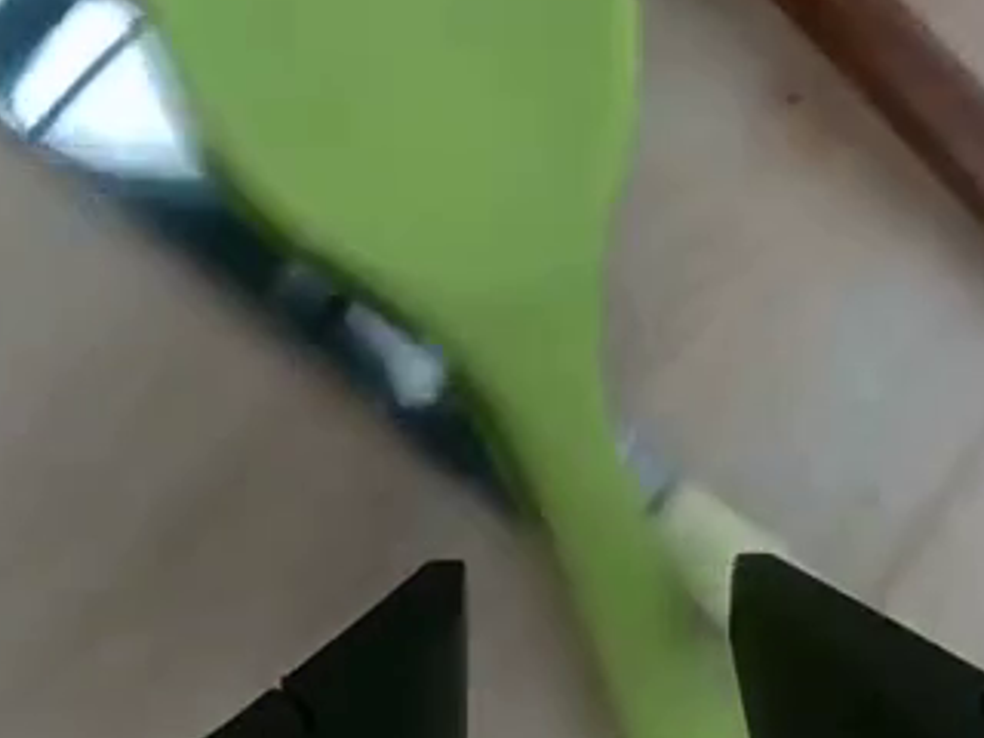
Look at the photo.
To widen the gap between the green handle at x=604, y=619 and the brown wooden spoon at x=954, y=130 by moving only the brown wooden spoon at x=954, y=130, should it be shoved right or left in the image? right
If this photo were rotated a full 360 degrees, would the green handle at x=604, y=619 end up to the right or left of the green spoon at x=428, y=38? right
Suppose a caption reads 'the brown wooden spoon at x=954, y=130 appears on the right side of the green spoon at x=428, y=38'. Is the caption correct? yes
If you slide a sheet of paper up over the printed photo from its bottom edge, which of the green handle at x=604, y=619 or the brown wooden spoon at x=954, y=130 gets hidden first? the green handle
